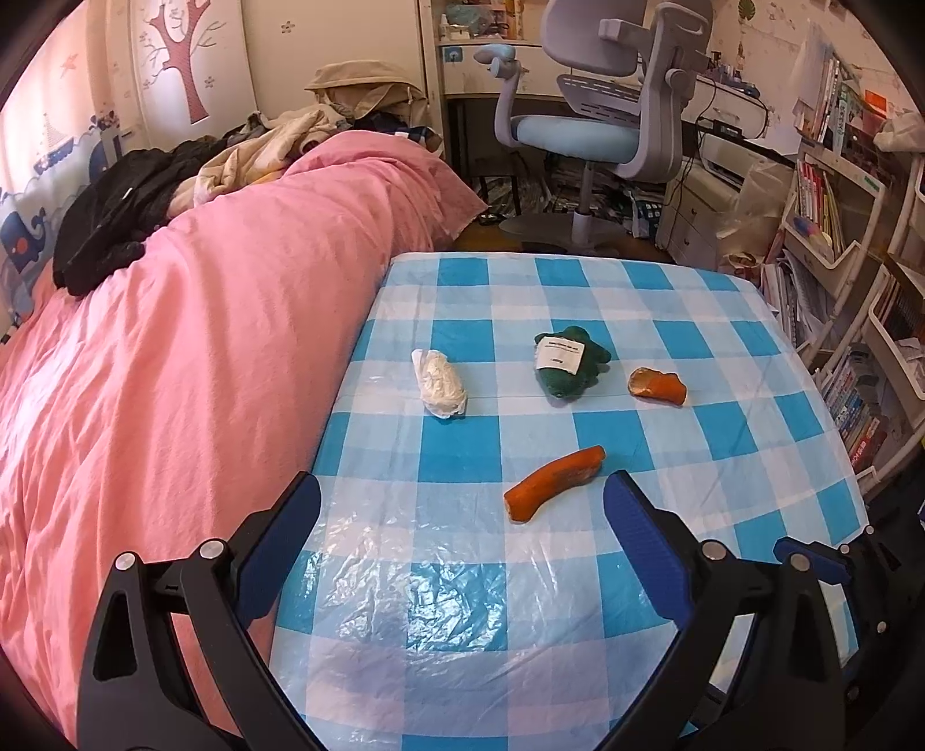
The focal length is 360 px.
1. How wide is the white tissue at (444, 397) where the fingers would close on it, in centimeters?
3.1cm.
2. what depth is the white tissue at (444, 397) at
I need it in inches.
10.3in.
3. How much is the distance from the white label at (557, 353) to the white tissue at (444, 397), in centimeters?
9.4cm.
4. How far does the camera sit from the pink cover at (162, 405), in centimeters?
21.4cm.
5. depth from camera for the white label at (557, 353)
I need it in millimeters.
272mm.
